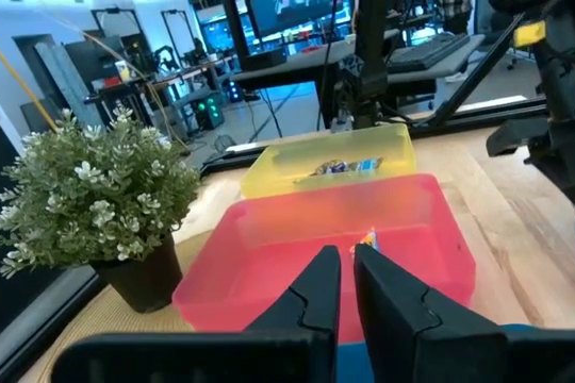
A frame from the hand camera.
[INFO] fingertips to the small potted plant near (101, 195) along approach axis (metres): 0.200
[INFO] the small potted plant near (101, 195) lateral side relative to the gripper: left
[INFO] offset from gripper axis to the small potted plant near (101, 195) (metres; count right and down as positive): [-0.205, 0.052]
